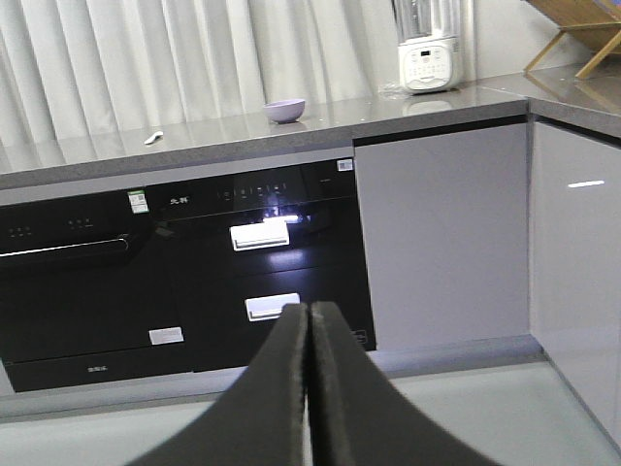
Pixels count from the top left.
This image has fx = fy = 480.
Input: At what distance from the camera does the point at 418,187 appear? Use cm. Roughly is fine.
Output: The z-distance from the camera to the point at 418,187 is 133 centimeters.
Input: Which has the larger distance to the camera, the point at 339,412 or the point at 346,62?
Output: From the camera's viewpoint, the farther of the point at 339,412 and the point at 346,62 is the point at 346,62.
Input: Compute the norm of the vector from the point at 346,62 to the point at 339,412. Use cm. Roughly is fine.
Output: Straight-line distance, the point at 346,62 to the point at 339,412: 187 centimeters.
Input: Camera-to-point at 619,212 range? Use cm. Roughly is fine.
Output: The depth of the point at 619,212 is 92 centimeters.
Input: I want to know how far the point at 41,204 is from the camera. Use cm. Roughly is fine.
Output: Measured from the camera, the point at 41,204 is 135 centimeters away.
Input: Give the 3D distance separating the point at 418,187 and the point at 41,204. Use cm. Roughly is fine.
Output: The distance from the point at 418,187 to the point at 41,204 is 105 centimeters.
